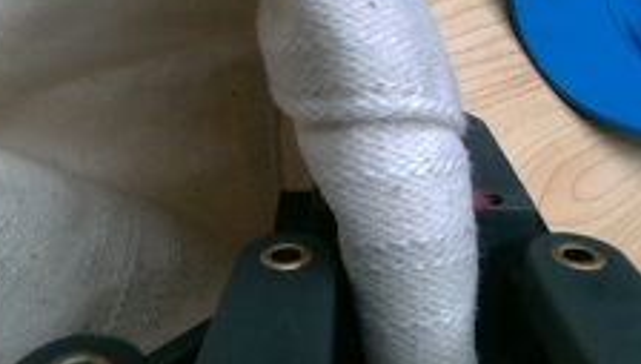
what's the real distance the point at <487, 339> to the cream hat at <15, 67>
3.7 inches.

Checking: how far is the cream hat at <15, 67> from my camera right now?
4.4 inches.

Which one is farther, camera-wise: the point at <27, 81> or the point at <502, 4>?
The point at <502, 4>.

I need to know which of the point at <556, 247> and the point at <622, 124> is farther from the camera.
The point at <622, 124>.

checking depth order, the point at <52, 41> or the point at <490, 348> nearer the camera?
The point at <490, 348>.

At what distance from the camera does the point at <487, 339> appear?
3.1 inches.

